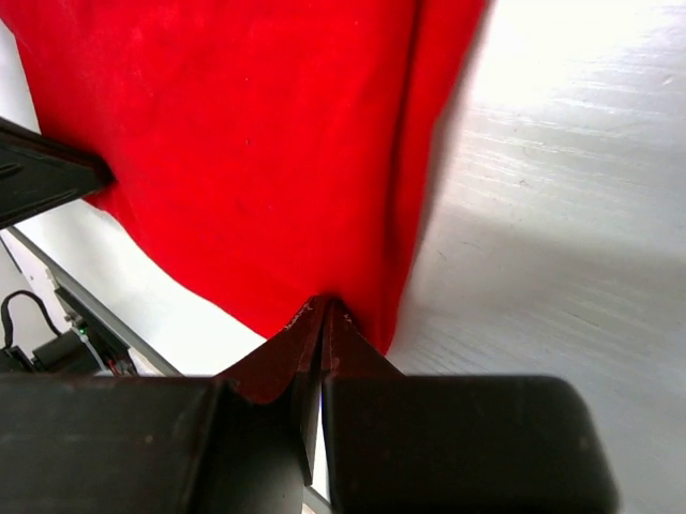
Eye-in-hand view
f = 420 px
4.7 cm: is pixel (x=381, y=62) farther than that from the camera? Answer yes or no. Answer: Yes
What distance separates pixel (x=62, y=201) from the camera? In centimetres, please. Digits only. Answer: 23.4
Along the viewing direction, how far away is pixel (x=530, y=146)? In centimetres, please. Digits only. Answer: 8.6
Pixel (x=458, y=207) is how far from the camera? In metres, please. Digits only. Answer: 0.104
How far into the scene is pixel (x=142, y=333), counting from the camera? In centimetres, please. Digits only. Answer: 38.1
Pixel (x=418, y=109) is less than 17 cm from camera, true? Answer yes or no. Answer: Yes
